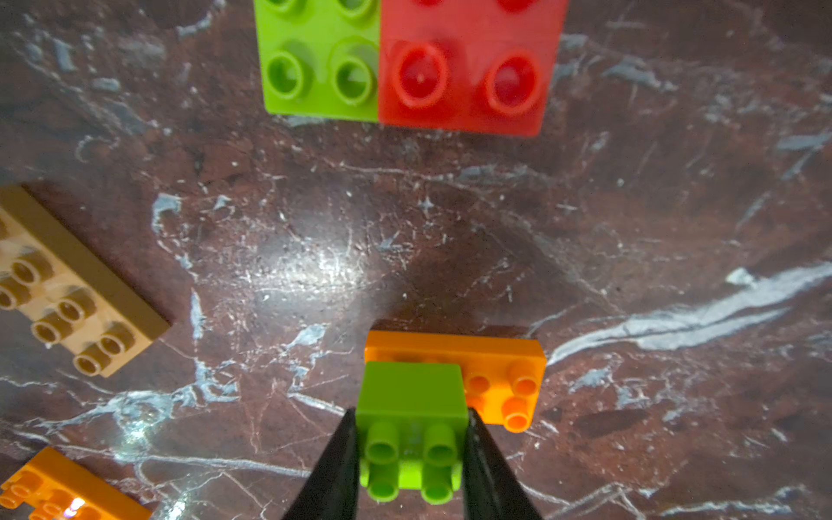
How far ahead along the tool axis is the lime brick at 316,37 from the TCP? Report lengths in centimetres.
2.0 centimetres
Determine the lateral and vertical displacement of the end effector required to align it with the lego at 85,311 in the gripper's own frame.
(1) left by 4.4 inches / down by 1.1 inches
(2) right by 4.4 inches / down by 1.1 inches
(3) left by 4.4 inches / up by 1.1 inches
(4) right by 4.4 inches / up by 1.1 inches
(3) left by 4.4 inches / up by 1.1 inches
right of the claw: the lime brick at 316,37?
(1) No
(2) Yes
(1) No
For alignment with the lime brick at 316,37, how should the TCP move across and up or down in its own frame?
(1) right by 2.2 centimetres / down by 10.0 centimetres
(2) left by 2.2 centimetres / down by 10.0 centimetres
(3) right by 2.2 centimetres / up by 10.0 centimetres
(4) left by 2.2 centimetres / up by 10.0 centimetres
(4) left by 2.2 centimetres / up by 10.0 centimetres
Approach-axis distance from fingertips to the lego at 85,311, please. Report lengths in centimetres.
1.7 centimetres
